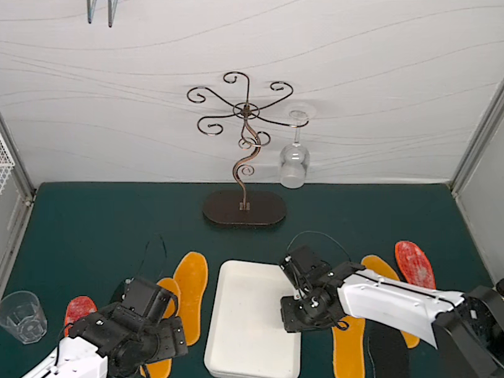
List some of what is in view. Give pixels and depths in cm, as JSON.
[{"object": "brown metal glass rack", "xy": [222, 208], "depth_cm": 118.3}, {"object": "clear plastic cup", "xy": [6, 307], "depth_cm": 94.5}, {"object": "hanging wine glass", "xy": [295, 158], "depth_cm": 99.0}]
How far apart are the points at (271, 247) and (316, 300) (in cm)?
42.4
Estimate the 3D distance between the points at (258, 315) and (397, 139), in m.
0.59
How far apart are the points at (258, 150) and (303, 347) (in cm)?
43.8
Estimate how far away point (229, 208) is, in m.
1.17
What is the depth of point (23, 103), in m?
1.06
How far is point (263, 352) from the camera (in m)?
0.94
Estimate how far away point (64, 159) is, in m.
1.20
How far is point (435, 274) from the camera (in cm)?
105.6
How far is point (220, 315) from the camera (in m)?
0.99
